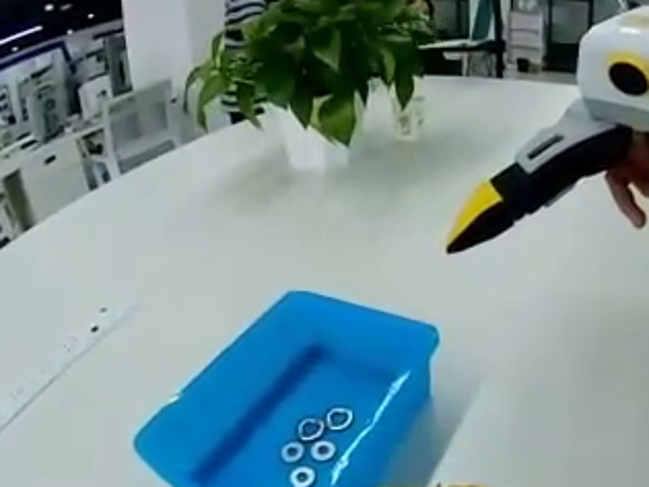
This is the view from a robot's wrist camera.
nearest to cam (the spot at pixel 120,71|the spot at pixel 285,312) ... spot at pixel 285,312
depth to the spot at pixel 303,44 (cm) ... 55.9
the spot at pixel 433,159 z-depth (cm) ... 71.7
the spot at pixel 345,450 observed depth (cm) ... 24.8
closer to viewer the spot at pixel 402,44 vs the spot at pixel 373,244 ... spot at pixel 373,244
